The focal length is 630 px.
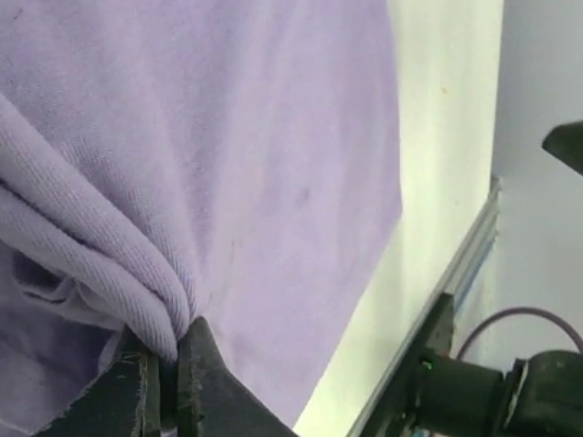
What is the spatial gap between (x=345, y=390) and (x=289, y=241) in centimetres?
18.3

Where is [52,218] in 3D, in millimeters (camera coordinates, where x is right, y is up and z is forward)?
(-45, 0, 112)

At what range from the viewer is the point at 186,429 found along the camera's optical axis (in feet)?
0.262

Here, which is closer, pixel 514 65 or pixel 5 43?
pixel 5 43

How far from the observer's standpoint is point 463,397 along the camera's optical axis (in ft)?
1.647

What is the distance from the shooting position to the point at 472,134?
0.597 meters

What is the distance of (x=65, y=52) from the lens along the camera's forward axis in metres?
0.132

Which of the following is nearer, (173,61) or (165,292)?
(165,292)

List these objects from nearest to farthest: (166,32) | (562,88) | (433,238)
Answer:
(166,32) < (433,238) < (562,88)

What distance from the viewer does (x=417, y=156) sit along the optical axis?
18.17 inches

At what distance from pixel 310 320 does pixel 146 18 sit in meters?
0.159

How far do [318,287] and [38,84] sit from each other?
180 mm

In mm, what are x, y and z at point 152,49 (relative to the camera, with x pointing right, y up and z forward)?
(-37, 45, 164)

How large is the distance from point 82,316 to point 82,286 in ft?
0.050

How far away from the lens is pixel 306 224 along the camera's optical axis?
26.9 centimetres

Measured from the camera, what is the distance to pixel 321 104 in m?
0.269

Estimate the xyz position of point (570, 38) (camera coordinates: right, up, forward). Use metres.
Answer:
(0.263, 0.173, 0.668)

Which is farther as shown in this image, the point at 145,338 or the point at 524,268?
the point at 524,268

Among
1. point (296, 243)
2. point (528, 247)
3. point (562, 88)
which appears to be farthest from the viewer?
point (528, 247)

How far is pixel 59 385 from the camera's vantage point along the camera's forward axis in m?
0.149

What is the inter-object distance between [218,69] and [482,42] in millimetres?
435

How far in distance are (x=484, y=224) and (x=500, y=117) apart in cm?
11.9

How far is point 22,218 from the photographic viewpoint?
0.353ft
